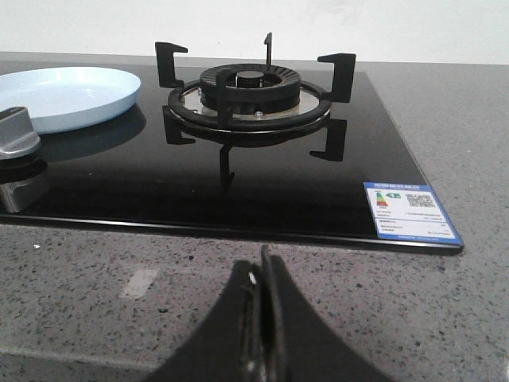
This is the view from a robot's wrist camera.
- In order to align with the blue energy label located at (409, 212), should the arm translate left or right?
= right
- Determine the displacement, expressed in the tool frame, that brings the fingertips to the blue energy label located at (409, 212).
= right: 9.7 cm / down: 3.6 cm / forward: 13.2 cm
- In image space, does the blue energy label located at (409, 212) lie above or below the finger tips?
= above
